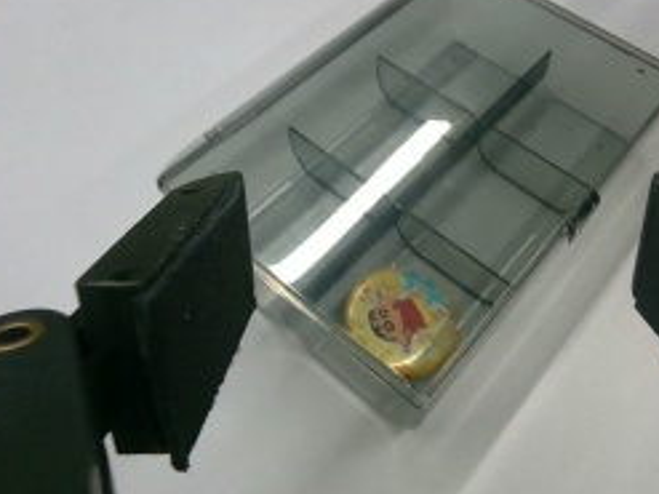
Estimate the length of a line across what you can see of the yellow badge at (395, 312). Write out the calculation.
Real size ~ 4.3 cm
Endpoints: (362, 283), (447, 356)
Apparent size = sqrt((447 - 362)**2 + (356 - 283)**2) = 112 px
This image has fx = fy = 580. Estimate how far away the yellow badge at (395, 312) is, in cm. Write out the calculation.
Depth = focal length * real size / apparent size = 580 * 4.3 / 112 = 22.3 cm
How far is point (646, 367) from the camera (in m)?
0.229
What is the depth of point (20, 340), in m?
0.070
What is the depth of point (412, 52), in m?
0.296
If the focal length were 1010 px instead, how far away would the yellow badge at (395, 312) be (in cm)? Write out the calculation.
Depth = focal length * real size / apparent size = 1010 * 4.3 / 112 = 38.8 cm
